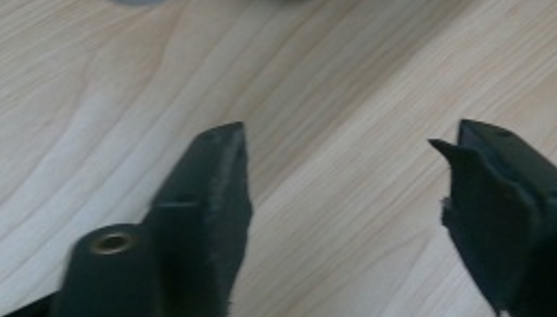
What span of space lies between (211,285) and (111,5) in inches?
5.67

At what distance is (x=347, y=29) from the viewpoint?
189mm

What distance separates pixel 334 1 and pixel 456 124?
0.070 meters

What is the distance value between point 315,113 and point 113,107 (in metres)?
0.073

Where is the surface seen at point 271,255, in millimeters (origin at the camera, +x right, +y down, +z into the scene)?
(-2, 33, 160)

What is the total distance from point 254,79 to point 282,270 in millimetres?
72

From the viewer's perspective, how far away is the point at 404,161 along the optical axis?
17.2 cm

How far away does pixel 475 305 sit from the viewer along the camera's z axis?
156 mm

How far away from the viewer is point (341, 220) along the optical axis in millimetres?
164

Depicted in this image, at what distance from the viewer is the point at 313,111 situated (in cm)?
17.7

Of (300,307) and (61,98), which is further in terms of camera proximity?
(61,98)

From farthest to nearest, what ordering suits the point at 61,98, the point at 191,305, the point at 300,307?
the point at 61,98 → the point at 300,307 → the point at 191,305

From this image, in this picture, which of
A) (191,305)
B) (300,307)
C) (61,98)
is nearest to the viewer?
(191,305)

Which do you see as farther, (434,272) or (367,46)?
(367,46)

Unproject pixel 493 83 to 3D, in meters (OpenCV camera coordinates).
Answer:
(0.087, -0.030, 0.184)

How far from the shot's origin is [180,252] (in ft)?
0.260

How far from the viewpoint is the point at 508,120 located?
0.179 meters

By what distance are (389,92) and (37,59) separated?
0.428ft

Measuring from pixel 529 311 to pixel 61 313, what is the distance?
0.074 m

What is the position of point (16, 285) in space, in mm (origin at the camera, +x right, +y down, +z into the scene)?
(-82, 40, 155)

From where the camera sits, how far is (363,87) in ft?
0.594

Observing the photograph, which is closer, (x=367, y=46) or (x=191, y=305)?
(x=191, y=305)

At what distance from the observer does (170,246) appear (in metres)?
0.079
